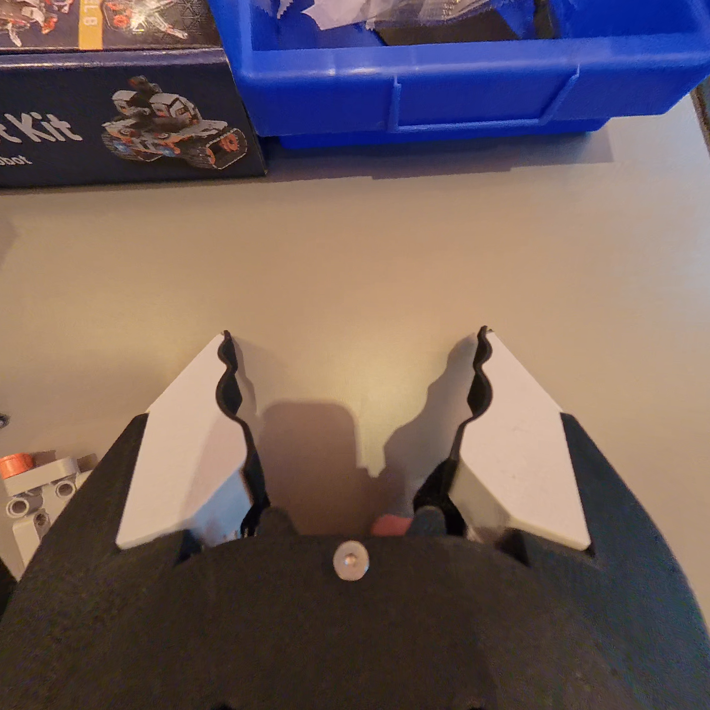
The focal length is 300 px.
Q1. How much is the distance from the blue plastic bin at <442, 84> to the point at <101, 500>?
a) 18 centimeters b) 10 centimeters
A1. a)

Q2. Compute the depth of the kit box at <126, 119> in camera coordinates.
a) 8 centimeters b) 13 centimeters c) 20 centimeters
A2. b)

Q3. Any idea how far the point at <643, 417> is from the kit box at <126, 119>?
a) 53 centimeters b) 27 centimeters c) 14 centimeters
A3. b)

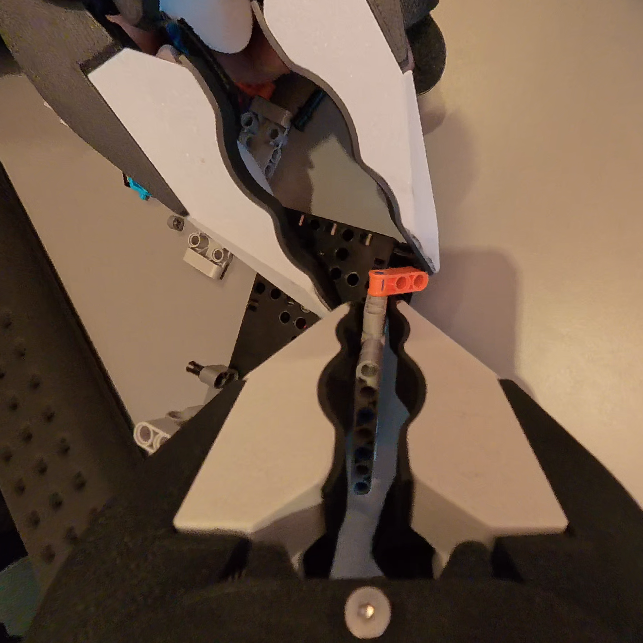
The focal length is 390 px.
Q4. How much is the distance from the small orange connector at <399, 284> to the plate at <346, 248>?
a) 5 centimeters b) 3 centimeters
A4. b)

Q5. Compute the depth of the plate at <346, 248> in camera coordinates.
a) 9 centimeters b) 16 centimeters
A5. b)

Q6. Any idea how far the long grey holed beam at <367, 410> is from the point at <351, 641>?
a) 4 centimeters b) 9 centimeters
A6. b)

